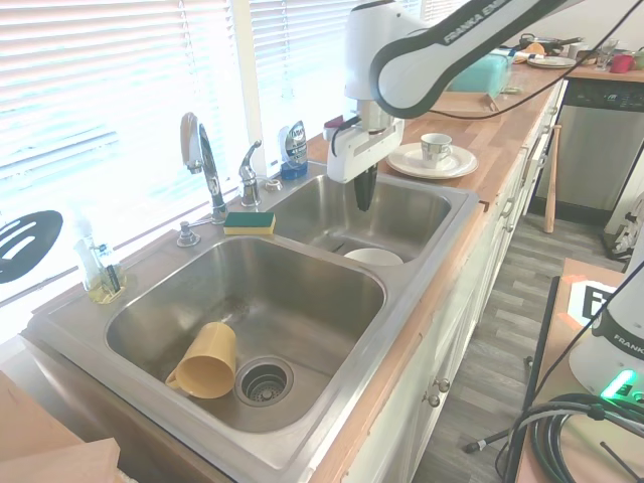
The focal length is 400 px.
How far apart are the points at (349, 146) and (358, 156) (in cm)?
3.8
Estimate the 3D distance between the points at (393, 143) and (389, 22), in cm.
22.6
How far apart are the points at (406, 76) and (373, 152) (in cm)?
21.0
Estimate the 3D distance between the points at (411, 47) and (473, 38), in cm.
7.1
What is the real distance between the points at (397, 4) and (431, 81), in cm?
16.0
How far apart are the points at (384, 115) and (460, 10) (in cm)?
20.4
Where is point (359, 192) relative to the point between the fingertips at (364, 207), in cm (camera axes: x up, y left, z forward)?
2.6, 1.3, -2.9
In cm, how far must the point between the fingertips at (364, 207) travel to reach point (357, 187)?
5.2
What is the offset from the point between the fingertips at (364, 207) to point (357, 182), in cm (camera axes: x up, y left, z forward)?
4.3, 1.8, -4.3
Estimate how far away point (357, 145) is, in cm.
65.3
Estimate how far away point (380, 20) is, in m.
0.56
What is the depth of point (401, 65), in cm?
49.2
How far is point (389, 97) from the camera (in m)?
0.52
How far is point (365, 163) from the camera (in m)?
0.69
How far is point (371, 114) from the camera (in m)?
0.63
